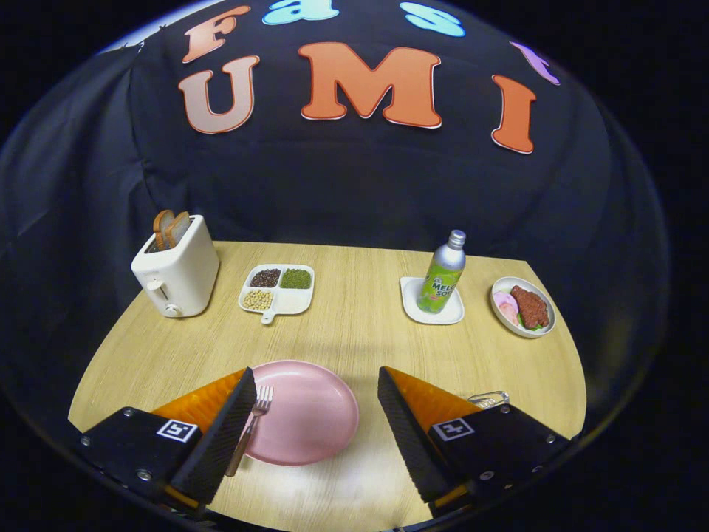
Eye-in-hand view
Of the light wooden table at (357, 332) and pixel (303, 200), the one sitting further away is pixel (303, 200).
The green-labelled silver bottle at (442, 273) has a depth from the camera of 0.40 m.
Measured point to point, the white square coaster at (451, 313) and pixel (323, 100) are 0.66 m apart.
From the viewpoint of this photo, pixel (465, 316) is 0.47 m away.
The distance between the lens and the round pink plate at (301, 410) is 0.29 m.
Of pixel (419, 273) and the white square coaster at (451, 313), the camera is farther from pixel (419, 273).
